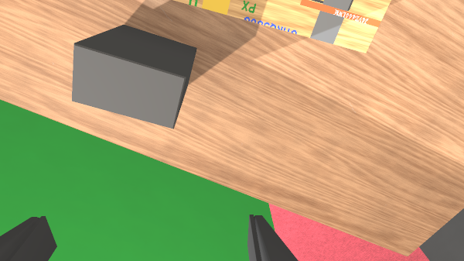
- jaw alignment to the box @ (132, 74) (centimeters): left: 2.4 / up: 3.3
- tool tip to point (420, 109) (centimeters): 29.2
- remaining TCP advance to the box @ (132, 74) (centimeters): 9.4
